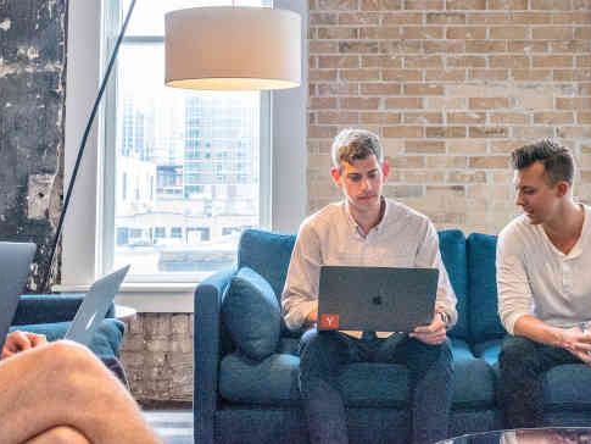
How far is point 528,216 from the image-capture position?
103 inches

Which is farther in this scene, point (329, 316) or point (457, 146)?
point (457, 146)

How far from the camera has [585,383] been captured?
251 centimetres

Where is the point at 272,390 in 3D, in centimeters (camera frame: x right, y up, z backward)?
(-8, -59, -255)

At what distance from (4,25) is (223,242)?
1600mm

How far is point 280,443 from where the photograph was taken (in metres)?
2.57

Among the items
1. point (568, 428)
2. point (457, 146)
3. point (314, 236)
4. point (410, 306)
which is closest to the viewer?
point (568, 428)

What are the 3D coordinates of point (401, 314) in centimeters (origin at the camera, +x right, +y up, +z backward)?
(32, -28, -225)

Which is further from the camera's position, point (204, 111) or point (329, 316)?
point (204, 111)

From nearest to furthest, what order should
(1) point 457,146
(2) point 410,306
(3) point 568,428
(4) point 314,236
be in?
(3) point 568,428, (2) point 410,306, (4) point 314,236, (1) point 457,146

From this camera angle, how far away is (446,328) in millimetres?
2545

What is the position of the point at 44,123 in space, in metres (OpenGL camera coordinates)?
(-1.29, 0.50, -3.65)

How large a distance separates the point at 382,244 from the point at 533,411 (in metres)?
0.76

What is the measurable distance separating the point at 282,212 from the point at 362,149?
119 cm

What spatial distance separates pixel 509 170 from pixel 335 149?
4.43 feet

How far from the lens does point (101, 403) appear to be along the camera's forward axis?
124 centimetres

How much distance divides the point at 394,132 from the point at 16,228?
198 centimetres

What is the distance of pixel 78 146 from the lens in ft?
11.9

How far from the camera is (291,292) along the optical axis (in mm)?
2653

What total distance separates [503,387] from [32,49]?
109 inches

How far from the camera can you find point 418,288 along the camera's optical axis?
7.30 ft

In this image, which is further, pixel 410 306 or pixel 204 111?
pixel 204 111

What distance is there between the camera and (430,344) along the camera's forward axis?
243cm
